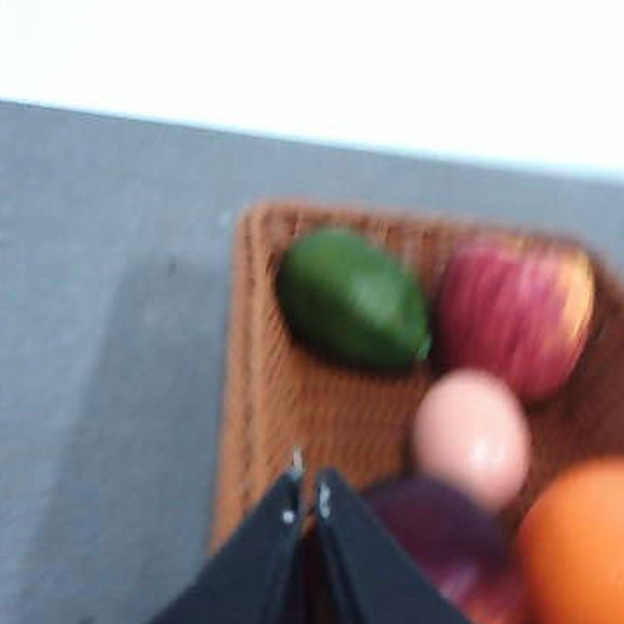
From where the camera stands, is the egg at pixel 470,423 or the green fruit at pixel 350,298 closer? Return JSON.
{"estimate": "egg"}

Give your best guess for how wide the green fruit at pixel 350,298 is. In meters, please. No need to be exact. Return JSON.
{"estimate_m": 0.06}

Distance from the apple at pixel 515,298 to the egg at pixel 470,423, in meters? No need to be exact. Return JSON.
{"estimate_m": 0.07}

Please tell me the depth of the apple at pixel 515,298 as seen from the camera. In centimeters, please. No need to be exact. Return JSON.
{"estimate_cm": 34}

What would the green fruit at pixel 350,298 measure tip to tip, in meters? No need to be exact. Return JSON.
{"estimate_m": 0.08}

